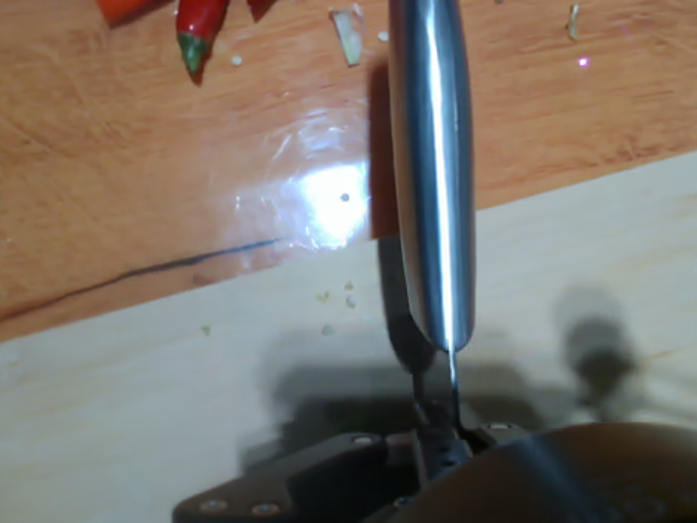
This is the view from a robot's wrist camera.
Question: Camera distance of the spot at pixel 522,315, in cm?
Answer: 27.0 centimetres.

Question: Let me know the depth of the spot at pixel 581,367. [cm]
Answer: 27.1 centimetres.

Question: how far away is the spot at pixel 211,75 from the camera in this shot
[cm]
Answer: 28.3 centimetres.

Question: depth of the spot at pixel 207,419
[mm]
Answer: 261 millimetres.

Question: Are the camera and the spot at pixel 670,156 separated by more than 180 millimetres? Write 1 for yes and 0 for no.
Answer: 1

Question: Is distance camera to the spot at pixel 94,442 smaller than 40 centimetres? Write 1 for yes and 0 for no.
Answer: 1

